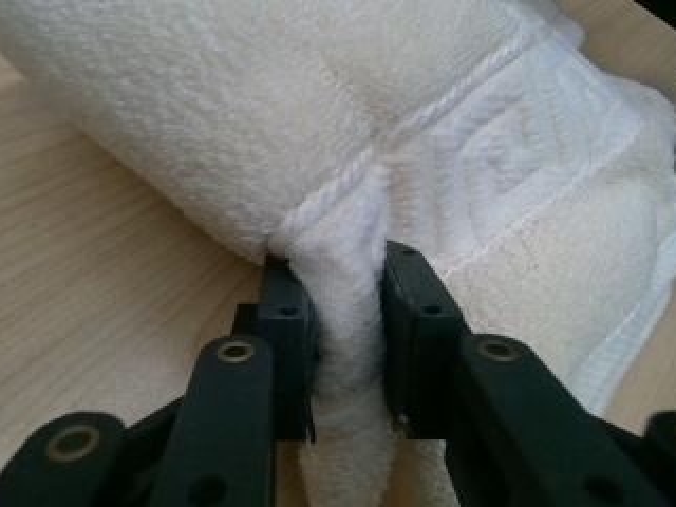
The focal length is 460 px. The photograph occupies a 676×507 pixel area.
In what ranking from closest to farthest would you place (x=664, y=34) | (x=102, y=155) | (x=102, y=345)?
(x=102, y=345), (x=102, y=155), (x=664, y=34)

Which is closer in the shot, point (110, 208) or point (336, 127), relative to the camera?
point (336, 127)

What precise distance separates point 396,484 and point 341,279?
0.043 metres

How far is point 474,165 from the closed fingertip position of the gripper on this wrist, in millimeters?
46

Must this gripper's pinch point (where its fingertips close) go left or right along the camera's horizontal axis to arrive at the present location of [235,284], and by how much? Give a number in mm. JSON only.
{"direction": "left", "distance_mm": 28}

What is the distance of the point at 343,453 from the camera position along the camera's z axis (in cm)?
8.7

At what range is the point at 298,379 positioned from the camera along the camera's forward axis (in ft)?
0.253

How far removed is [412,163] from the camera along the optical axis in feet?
0.343

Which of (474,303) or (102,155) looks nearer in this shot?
(474,303)

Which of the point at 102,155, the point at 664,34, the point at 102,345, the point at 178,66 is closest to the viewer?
the point at 178,66

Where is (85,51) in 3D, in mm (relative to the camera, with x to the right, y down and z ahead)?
(-44, -35, 76)

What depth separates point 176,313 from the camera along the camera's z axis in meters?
0.120

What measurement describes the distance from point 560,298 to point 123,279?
113 millimetres

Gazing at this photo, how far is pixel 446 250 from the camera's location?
114mm

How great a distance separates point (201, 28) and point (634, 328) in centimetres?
14.1

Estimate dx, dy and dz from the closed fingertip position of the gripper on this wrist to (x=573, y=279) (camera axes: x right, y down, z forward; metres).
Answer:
(0.061, -0.001, 0.008)

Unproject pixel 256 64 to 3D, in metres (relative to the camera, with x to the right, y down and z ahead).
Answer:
(-0.015, -0.036, 0.085)

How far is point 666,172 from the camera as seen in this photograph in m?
0.164

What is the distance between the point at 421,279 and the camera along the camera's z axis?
8.7 centimetres

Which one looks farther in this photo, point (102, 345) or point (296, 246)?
point (102, 345)

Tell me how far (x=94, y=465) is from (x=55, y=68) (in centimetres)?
6.8

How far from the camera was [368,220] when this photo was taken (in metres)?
0.092

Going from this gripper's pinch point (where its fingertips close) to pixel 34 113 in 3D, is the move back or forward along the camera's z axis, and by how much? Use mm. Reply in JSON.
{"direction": "forward", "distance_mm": 23}

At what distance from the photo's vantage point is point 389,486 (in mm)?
93

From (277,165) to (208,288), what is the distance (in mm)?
56

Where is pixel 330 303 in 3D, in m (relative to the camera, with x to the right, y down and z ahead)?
(-0.002, 0.009, 0.086)

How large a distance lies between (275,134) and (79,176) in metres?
0.080
